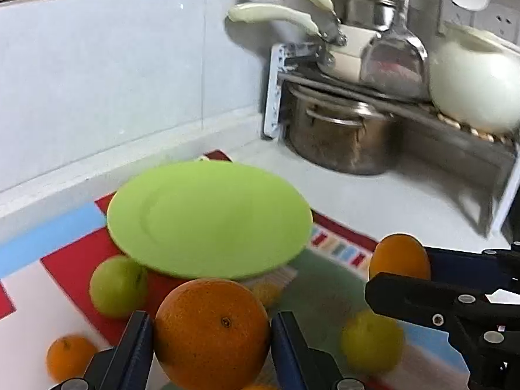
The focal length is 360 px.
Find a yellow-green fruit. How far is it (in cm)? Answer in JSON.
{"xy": [372, 341], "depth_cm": 22.2}
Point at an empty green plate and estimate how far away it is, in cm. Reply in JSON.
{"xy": [210, 221], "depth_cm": 39.3}
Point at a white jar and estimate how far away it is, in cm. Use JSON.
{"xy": [479, 86], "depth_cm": 32.1}
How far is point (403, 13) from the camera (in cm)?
36.9
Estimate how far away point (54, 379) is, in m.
0.214
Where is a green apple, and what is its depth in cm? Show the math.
Position in the image: (118, 286)
Endpoints: (118, 256), (118, 319)
Size in pixels = 319 - 256 = 63 px
Real size ≈ 5.0 cm
Depth = focal length · real size / size in pixels = 360 · 5.0 / 63 = 28.6 cm
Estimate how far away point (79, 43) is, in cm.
31.9
